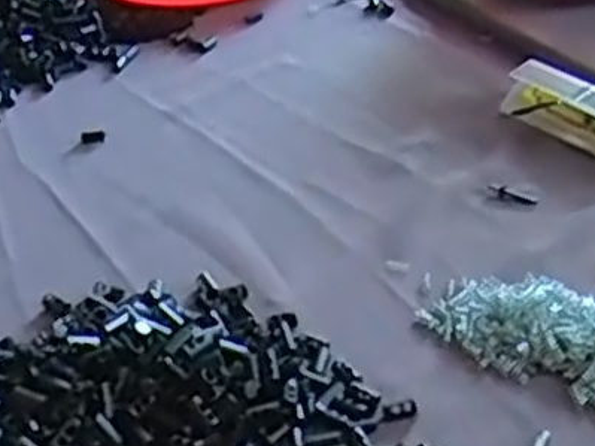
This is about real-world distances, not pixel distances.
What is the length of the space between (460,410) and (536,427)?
4.0 centimetres

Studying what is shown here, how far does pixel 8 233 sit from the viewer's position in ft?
2.248

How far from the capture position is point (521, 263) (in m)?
0.605

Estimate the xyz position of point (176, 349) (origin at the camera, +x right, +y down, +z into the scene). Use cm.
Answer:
(-6.4, 6.7, 51.7)

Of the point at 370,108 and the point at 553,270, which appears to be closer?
the point at 553,270

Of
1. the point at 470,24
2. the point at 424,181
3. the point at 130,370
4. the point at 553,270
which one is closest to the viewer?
the point at 130,370

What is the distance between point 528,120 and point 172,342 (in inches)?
14.57

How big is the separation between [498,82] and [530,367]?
317mm

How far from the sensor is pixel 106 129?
2.592ft

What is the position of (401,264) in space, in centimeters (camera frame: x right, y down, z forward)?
(6.7, 2.7, 61.5)

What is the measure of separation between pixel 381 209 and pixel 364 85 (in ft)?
0.611

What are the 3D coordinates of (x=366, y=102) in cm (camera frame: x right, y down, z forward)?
(5.8, -10.2, 79.8)

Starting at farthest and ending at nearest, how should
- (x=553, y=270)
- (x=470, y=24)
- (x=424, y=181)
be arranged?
(x=470, y=24), (x=424, y=181), (x=553, y=270)

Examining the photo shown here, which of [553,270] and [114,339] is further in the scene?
[553,270]

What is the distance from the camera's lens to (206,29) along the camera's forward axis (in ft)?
3.044

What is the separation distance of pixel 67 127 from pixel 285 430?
39.3 centimetres

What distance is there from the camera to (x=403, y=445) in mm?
492

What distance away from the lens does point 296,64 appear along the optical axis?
85.4cm

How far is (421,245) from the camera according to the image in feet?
2.077

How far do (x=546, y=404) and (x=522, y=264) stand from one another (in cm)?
11.7

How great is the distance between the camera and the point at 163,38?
926 millimetres

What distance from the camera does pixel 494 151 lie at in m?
0.707

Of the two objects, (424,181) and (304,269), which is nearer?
(304,269)
